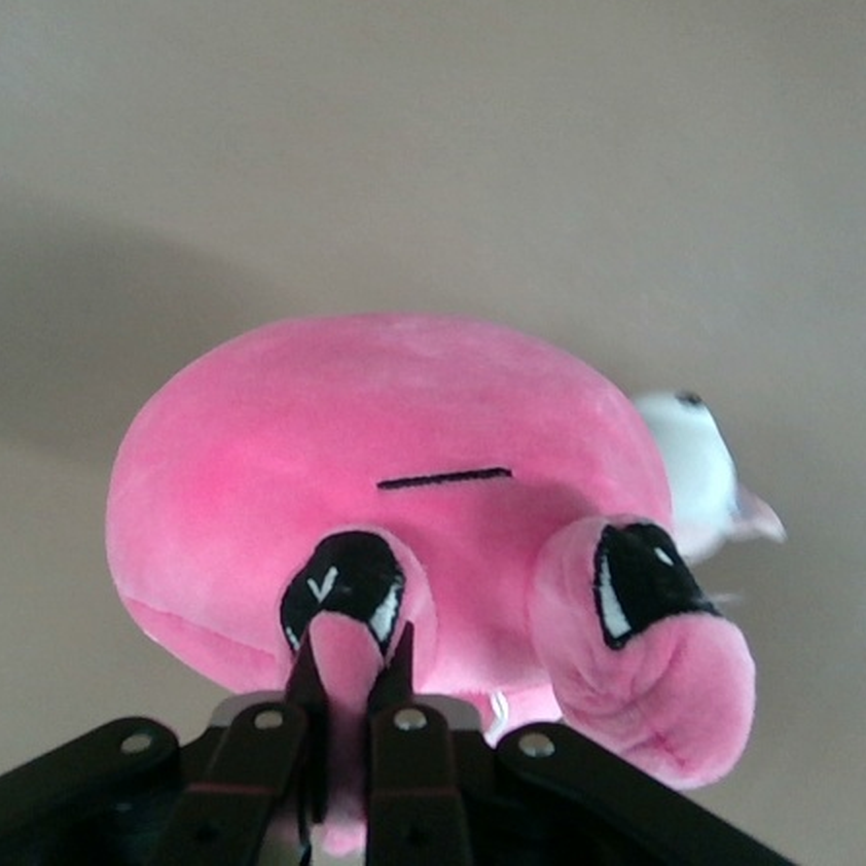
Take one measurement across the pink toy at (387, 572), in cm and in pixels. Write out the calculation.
True span ≈ 14.4 cm
Edges: (136, 619), (670, 520)
Apparent span = √((670 - 136)² + (619 - 520)²) = 543 px
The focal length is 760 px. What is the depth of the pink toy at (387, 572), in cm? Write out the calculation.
Distance from the camera = focal length × true span / apparent span = 760 × 14.4 / 543 = 20.2 cm
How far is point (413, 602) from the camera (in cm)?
15.8
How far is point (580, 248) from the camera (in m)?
0.57
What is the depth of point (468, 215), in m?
0.55
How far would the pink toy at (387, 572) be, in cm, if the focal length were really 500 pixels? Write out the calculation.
Distance from the camera = focal length × true span / apparent span = 500 × 14.4 / 543 = 13.3 cm
